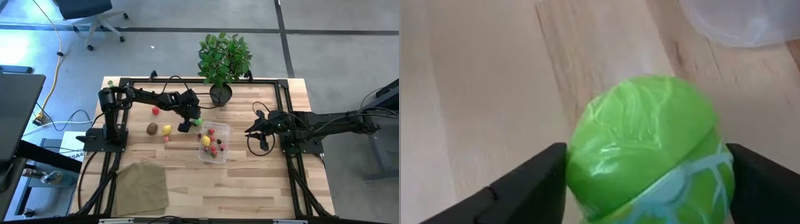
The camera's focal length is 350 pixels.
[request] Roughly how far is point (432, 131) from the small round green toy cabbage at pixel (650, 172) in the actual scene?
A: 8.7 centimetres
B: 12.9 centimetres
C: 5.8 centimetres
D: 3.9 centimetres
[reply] A: 8.7 centimetres
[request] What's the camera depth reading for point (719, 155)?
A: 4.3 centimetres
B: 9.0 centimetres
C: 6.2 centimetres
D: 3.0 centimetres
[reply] B: 9.0 centimetres
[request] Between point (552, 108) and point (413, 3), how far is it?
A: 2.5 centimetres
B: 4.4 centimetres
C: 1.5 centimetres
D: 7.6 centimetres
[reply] D: 7.6 centimetres
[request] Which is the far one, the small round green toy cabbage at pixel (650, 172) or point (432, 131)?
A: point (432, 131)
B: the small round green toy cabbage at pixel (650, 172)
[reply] A: point (432, 131)
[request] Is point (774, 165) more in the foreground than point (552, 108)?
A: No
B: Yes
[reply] B: Yes
